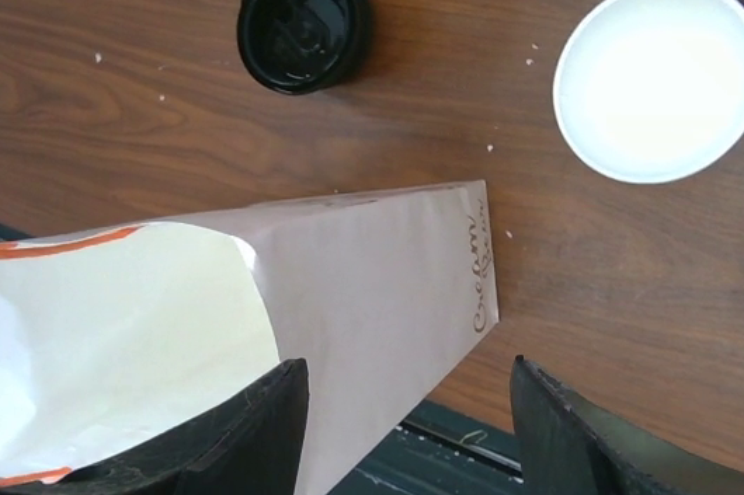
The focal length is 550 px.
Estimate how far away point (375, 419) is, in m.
0.251
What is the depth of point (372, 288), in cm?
25.3
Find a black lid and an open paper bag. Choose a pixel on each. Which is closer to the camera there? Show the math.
Black lid: pixel (303, 20), depth: about 38.5 cm
Open paper bag: pixel (358, 312), depth: about 24.0 cm
Depths: 24.0 < 38.5
Closer: open paper bag
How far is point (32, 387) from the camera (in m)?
0.297
